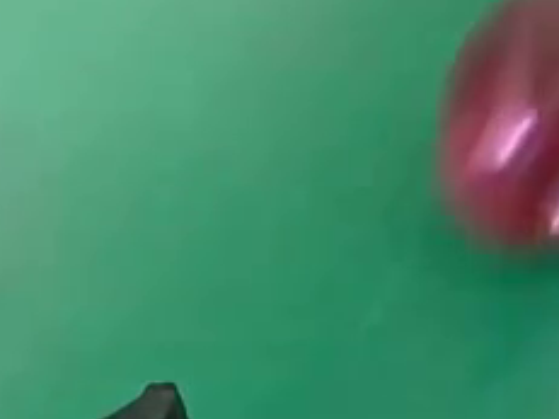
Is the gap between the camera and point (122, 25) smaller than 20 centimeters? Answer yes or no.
No
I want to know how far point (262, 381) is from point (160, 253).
5.5 centimeters
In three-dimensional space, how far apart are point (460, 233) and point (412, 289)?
2.4 centimeters
